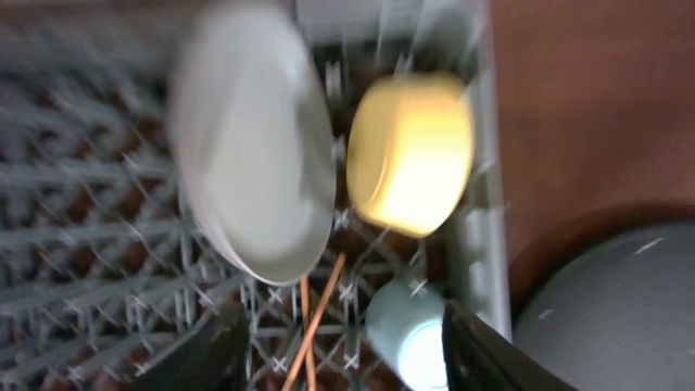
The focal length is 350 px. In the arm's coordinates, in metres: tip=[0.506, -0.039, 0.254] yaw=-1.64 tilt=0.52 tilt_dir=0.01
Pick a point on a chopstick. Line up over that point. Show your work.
Chopstick: pixel (327, 293)
Spot straight below the gripper: (357, 247)
Error right in the picture ≈ -0.028 m
Error up in the picture ≈ -0.043 m
Picture right, in the arm's axes = (cos(yaw), sin(yaw)) = (cos(-1.64), sin(-1.64)) = (-0.069, -0.998)
Picture up, in the arm's axes = (-sin(yaw), cos(yaw)) = (0.998, -0.069)
Move = error right · picture right + error up · picture up = -0.028 · (-0.069, -0.998) + (-0.043) · (0.998, -0.069) = (-0.041, 0.031) m
New position = tip + move = (0.506, -0.039) + (-0.041, 0.031) = (0.465, -0.008) m
Distance to move = √((-0.041)² + 0.031²) = 0.051 m
Lined up to begin with (within 0.02 m)? 0.051 ≥ 0.02, so no
